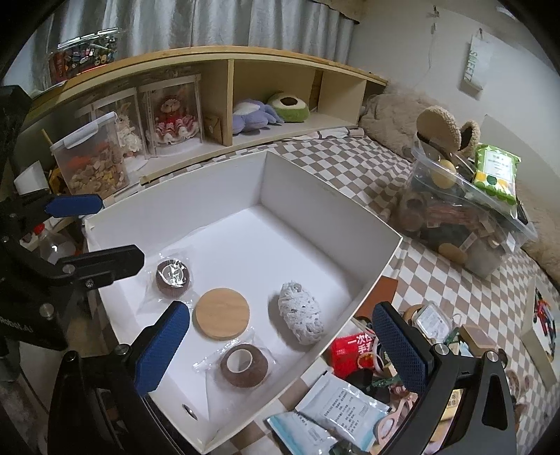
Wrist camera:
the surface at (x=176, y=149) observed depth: 20 inches
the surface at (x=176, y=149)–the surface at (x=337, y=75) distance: 33 inches
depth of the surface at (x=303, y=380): 9 inches
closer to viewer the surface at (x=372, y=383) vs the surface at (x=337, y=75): the surface at (x=372, y=383)
